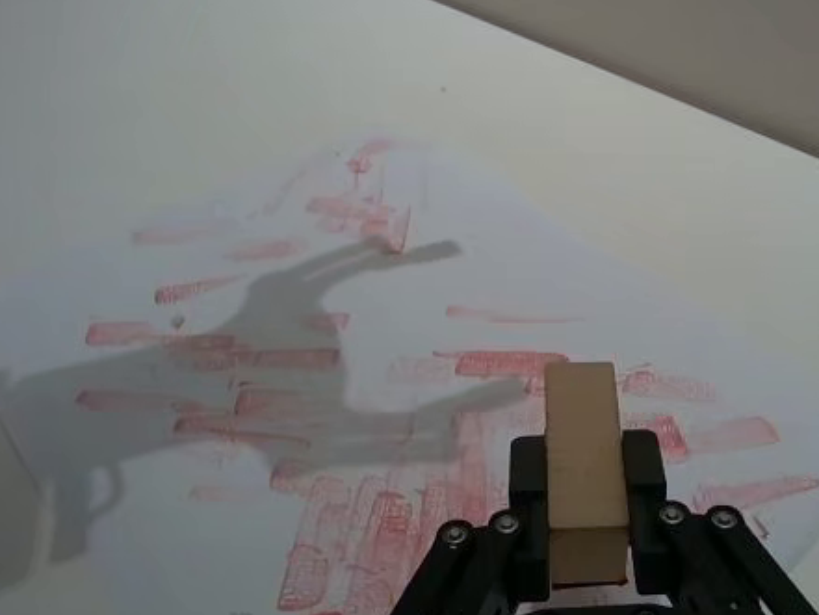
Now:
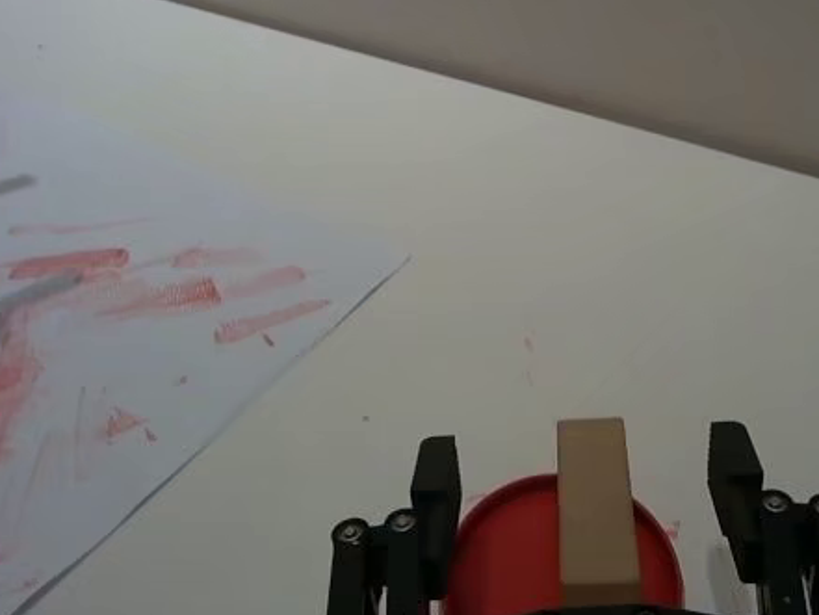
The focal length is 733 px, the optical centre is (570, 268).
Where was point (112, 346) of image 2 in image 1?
hidden
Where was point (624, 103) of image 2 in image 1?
out of view
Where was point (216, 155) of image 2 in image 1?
[641, 247]
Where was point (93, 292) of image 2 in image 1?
[545, 410]
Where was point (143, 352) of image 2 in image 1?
hidden
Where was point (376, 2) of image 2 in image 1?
[800, 86]
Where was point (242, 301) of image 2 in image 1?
[712, 459]
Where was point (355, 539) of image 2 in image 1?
on the gripper
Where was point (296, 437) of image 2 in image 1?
out of view
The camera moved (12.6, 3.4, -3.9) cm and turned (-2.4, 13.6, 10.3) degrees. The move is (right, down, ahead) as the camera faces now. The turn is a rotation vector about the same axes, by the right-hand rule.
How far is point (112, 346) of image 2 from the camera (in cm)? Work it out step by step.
Same point in image 1: hidden, so can't triangulate
Estimated depth ~ 26.0 cm
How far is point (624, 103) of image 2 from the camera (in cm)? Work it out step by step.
Same point in image 1: out of view, so can't triangulate
Estimated depth ~ 41.2 cm
